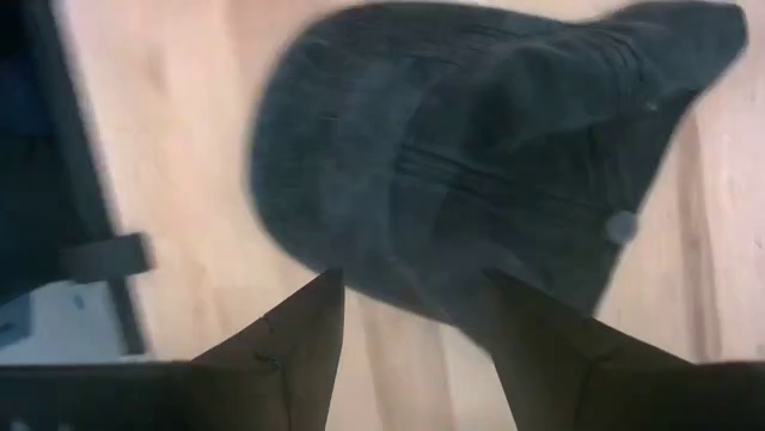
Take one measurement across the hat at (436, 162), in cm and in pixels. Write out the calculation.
True size ≈ 21.3 cm
Opposite edges: (251, 163), (660, 161)
Apparent size = sqrt((660 - 251)^2 + (163 - 161)^2) = 409 px
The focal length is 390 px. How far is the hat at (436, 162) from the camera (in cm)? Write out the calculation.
Depth = focal length * true size / apparent size = 390 * 21.3 / 409 = 20.3 cm
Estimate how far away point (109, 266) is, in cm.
23.8
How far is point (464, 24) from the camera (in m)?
0.191
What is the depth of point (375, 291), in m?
0.213
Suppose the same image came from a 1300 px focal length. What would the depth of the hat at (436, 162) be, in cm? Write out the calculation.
Depth = focal length * true size / apparent size = 1300 * 21.3 / 409 = 67.7 cm
